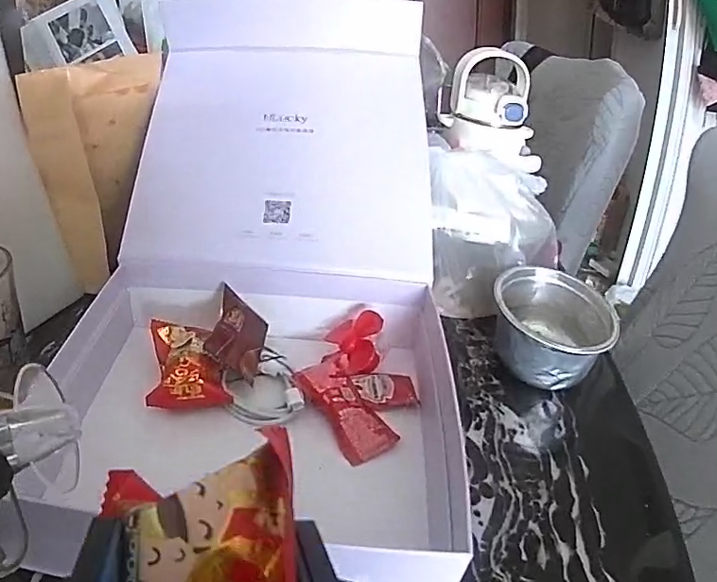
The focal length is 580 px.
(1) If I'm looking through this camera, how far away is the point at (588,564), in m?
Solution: Estimated at 0.282 m.
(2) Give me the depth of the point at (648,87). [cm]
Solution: That's 189.4 cm.
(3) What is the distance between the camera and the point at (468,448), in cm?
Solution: I'd say 35.2 cm.
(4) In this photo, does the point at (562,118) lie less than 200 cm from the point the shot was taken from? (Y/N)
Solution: Y
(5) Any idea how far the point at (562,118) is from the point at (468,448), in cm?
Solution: Around 63.0 cm.
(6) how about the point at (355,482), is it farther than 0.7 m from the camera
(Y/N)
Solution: N
